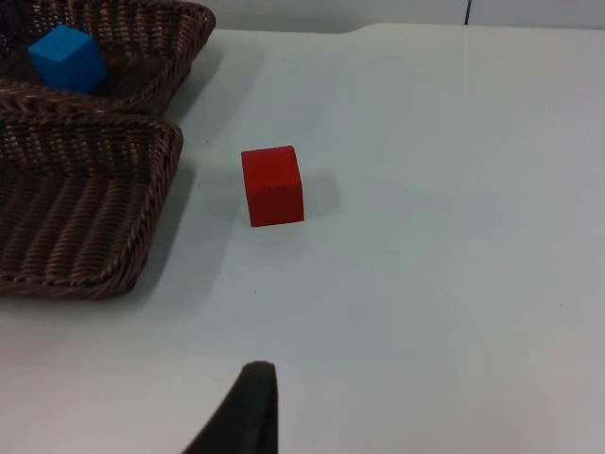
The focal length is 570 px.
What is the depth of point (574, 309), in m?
0.446
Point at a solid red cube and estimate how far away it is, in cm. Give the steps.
Position in the image: (271, 177)
Opposite edges: (268, 149), (277, 223)
Size in the image = sqrt((277 - 268)**2 + (223 - 149)**2) = 75 px
True size ~ 6.6 cm
Depth = focal length * true size / size in the image = 570 * 6.6 / 75 = 50.2 cm
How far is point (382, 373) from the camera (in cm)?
41.9
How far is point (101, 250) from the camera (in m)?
0.492
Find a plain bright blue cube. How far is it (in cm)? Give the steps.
Position in the image: (66, 57)
Opposite edges: (43, 78), (96, 45)
Size in the image = sqrt((96 - 43)**2 + (78 - 45)**2) = 62 px
True size ~ 6.7 cm
Depth = focal length * true size / size in the image = 570 * 6.7 / 62 = 61.6 cm
